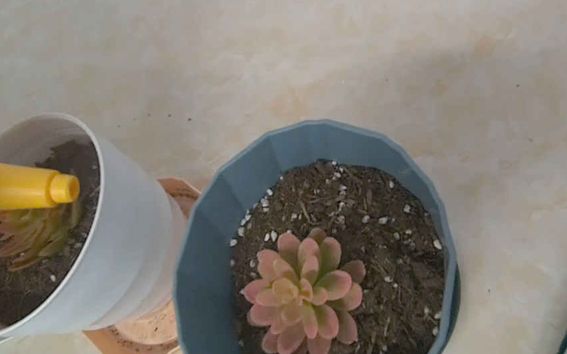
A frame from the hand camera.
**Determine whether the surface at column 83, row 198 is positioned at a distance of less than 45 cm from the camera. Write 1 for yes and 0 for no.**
1

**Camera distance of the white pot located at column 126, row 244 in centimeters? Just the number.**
28.3

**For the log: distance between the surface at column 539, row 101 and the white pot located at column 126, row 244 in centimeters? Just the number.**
29.0

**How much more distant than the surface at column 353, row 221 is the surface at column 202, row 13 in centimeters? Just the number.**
21.2

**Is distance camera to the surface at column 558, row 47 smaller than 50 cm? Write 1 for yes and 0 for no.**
1

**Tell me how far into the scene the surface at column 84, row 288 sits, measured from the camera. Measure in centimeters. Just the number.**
26.8

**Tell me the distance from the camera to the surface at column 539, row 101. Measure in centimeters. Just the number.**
30.0

